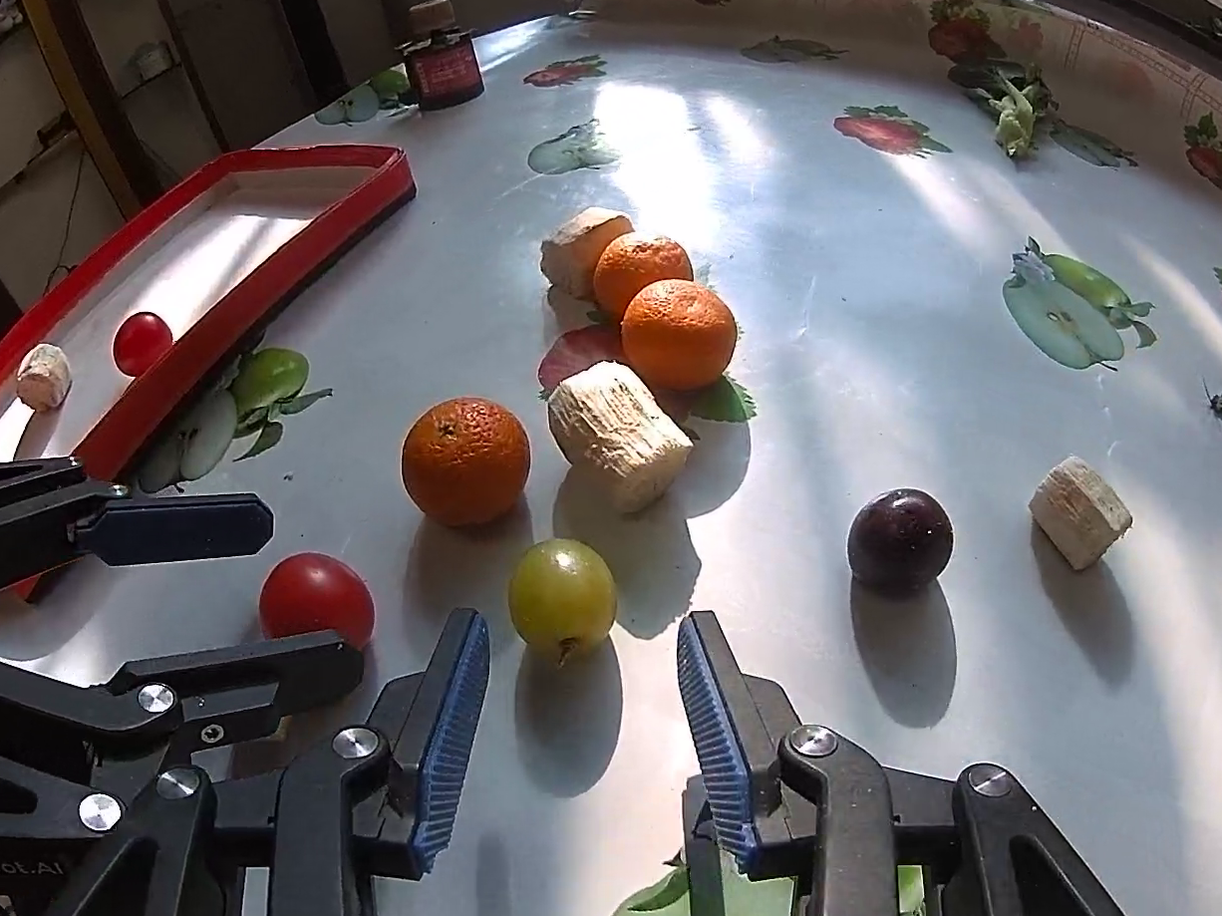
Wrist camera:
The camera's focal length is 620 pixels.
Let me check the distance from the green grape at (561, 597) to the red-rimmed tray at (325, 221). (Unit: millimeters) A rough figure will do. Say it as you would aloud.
Two hundred twenty-nine millimetres.
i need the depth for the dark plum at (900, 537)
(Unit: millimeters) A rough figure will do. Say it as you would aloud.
One hundred twenty-nine millimetres.
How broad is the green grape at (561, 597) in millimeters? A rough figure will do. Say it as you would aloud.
Twenty-five millimetres.
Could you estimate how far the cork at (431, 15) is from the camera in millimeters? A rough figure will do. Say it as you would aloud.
Three hundred sixty-three millimetres.
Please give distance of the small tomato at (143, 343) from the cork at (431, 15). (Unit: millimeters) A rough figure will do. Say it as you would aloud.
Three hundred twenty-seven millimetres.
